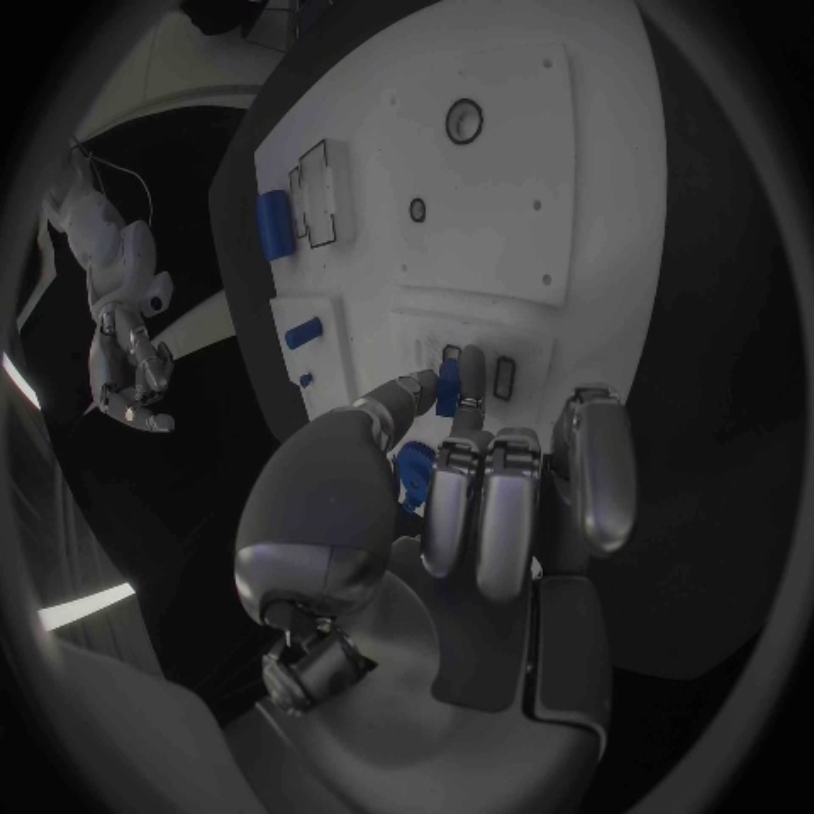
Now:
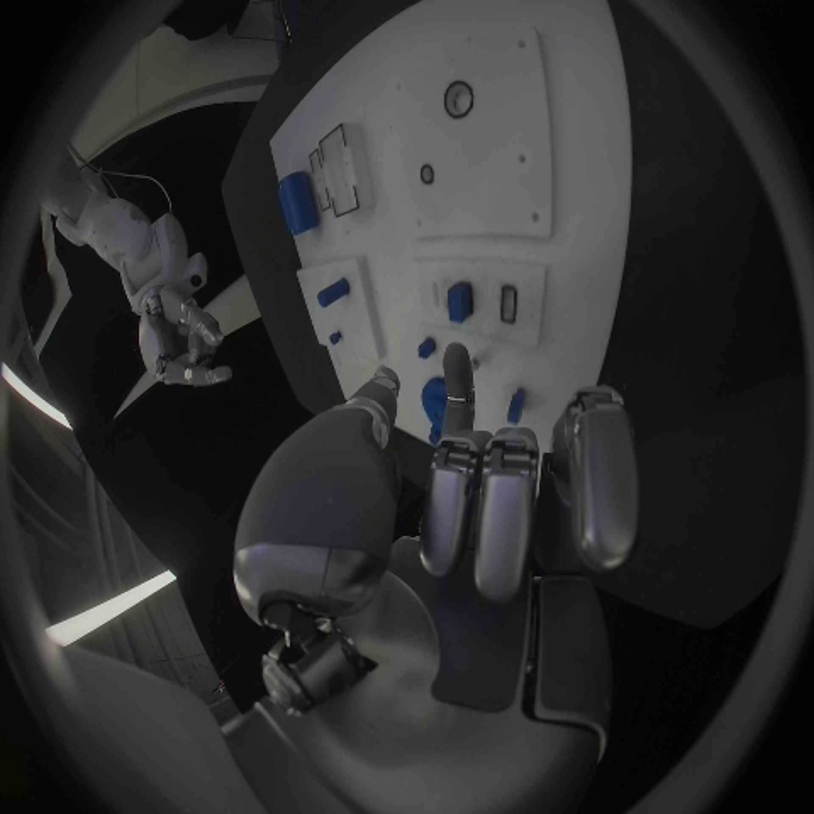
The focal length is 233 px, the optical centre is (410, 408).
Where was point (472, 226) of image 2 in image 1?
[468, 280]
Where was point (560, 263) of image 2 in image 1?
[570, 337]
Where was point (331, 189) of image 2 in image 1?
[308, 214]
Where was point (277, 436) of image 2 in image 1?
[248, 459]
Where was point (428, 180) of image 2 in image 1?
[418, 218]
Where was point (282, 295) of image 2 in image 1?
[256, 321]
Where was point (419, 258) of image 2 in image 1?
[402, 309]
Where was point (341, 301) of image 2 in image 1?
[314, 341]
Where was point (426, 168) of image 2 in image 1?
[417, 203]
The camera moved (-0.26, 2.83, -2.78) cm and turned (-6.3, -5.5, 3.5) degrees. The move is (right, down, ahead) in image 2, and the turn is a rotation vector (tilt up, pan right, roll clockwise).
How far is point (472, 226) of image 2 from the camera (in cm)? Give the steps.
Match in image 1: (468, 280)
Lens distortion: too large to triangulate
Depth ≈ 14.3 cm
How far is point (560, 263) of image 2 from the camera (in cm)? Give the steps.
Match in image 1: (570, 337)
Lens distortion: too large to triangulate
Depth ≈ 12.4 cm
